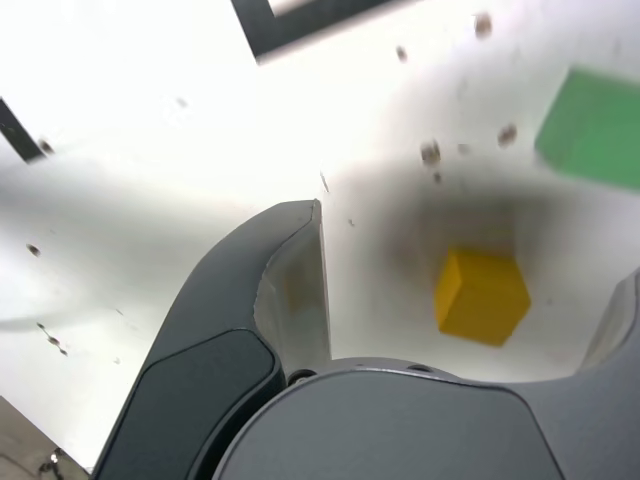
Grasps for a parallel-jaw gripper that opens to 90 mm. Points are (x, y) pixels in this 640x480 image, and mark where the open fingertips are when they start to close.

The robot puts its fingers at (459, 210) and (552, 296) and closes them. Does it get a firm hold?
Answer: No

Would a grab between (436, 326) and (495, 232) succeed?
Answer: Yes

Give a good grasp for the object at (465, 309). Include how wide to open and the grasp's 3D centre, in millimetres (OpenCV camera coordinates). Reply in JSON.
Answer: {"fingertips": [[438, 252], [535, 281]], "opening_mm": 63, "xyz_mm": [106, 16, 241]}

